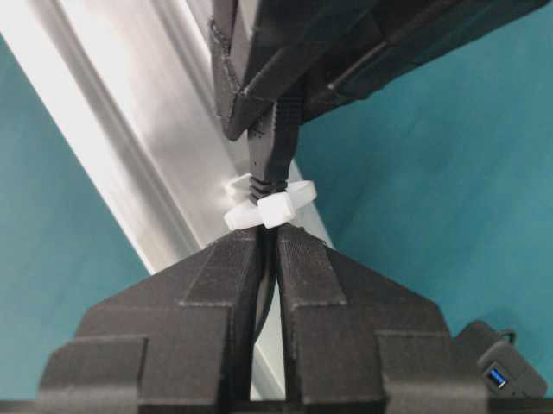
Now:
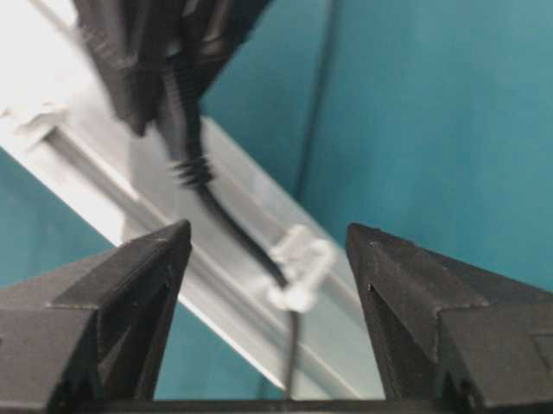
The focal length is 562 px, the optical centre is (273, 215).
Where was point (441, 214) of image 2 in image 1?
[440, 203]
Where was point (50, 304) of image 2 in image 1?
on the gripper
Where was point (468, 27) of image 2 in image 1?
out of view
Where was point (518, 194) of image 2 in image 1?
[531, 211]
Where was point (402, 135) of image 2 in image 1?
[435, 99]
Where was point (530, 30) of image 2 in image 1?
out of view
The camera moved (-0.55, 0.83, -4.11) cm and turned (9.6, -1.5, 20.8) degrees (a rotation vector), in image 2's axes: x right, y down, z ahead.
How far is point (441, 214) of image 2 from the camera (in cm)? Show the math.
Same point in image 1: (440, 203)
Lens distortion: small
Corrected for the turn = (440, 203) rotated by (-9.6, 1.5, -20.8) degrees = (458, 234)
Disparity in y = 234 − 214 = 20 px
Pixels from centre = 234 − 215 = 19 px
Depth = (focal length × move down − pixels from centre × move ahead) / disparity = (562 × 0.83 − 19 × (-4.11)) / 20 = (466.46 − (-78.09)) / 20 = 544.55 / 20 = 27.2 cm
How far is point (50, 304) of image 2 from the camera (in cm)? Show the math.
Same point in image 1: it moves with the camera, so can't triangulate
Depth ≈ 8.4 cm
